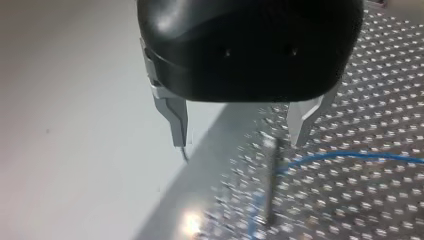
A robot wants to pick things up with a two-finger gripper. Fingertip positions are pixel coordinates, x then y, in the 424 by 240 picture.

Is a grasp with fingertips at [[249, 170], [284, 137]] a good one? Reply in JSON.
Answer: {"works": true}

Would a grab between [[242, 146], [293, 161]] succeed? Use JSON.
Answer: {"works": false, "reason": "slips"}

